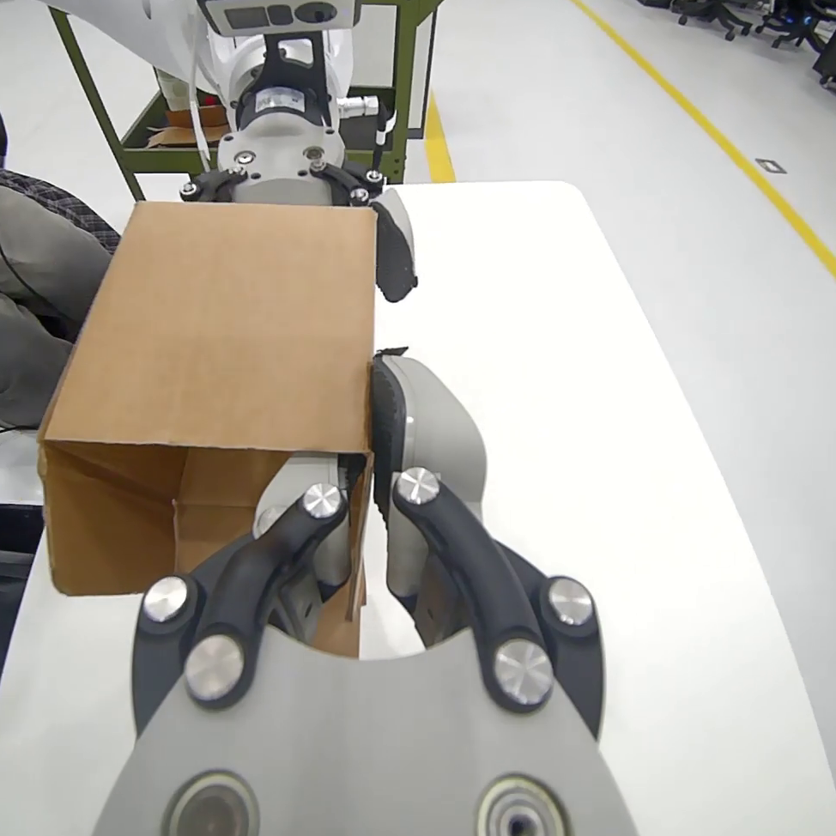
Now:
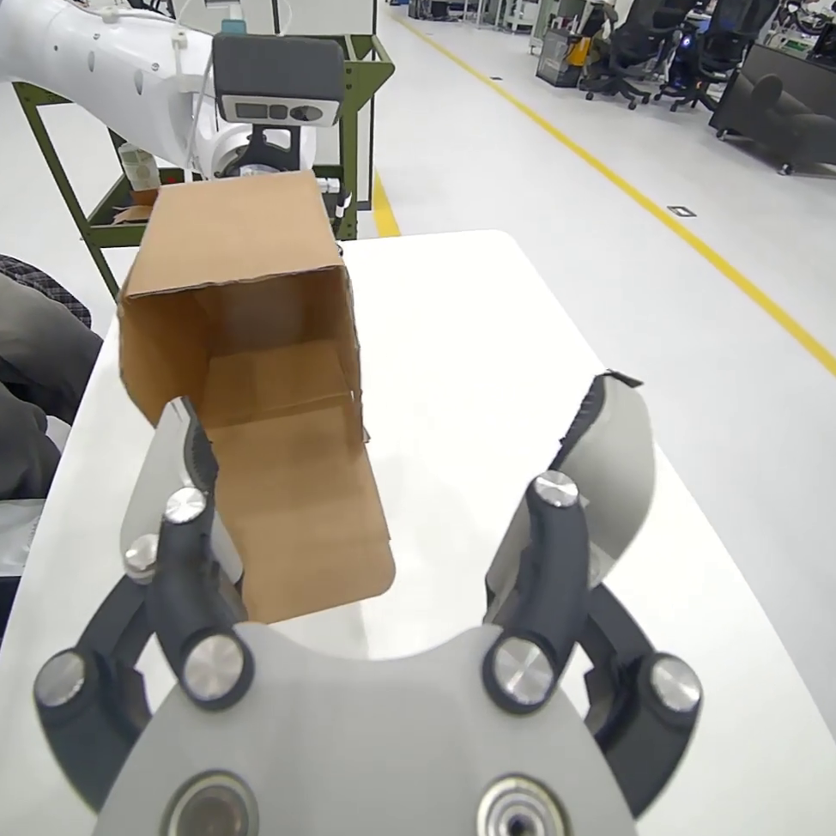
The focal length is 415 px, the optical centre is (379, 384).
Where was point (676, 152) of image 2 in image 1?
[774, 96]
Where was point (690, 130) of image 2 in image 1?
[791, 72]
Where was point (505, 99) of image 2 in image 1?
[587, 16]
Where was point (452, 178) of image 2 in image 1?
[515, 107]
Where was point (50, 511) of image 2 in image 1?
hidden
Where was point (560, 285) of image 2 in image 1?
[622, 241]
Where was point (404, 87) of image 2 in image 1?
out of view
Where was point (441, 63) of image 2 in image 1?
out of view
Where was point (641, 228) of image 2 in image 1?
[722, 182]
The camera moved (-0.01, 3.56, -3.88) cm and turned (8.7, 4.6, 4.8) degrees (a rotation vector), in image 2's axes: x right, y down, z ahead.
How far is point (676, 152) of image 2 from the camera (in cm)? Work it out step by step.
Same point in image 1: (774, 96)
Lens distortion: too large to triangulate
Estimated depth ~ 244.9 cm
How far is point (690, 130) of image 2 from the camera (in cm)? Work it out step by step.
Same point in image 1: (791, 72)
Lens distortion: too large to triangulate
Estimated depth ~ 273.9 cm
